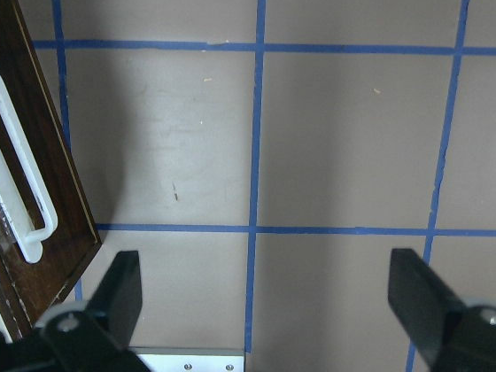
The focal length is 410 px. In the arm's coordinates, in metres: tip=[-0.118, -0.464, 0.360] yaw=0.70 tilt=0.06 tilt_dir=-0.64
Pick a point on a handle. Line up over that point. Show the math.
Handle: pixel (23, 152)
Spot straight below the gripper: (246, 112)
Error right in the image ≈ -0.194 m
Error up in the image ≈ -0.005 m
Image right, in the arm's axes = (cos(yaw), sin(yaw)) = (cos(0.70), sin(0.70)) = (0.765, 0.644)
Image up, in the arm's axes = (-sin(yaw), cos(yaw)) = (-0.644, 0.765)
Move = error right × image right + error up × image up = -0.194 × (0.765, 0.644) + (-0.005) × (-0.644, 0.765) = (-0.145, -0.129) m
New position = tip + move = (-0.118, -0.464) + (-0.145, -0.129) = (-0.263, -0.593) m
Length of the move = √((-0.145)² + (-0.129)²) = 0.194 m
Lined up to begin with (within 0.02 m)? 0.194 ≥ 0.02, so no
